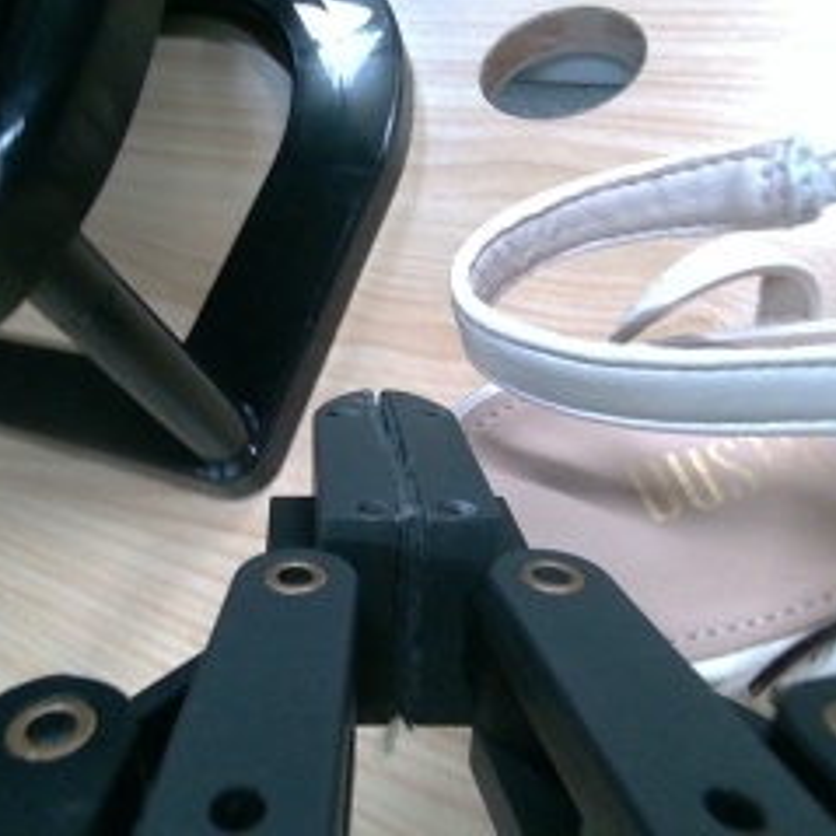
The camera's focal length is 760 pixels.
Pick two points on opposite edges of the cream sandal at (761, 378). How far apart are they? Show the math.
True size ≈ 8.8 cm
Edge pixels: (752, 148), (774, 669)
Size in the image = √((774 - 752)² + (669 - 148)²) = 521 px
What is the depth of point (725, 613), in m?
0.14
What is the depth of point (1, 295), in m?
0.13
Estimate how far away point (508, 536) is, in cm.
8.6
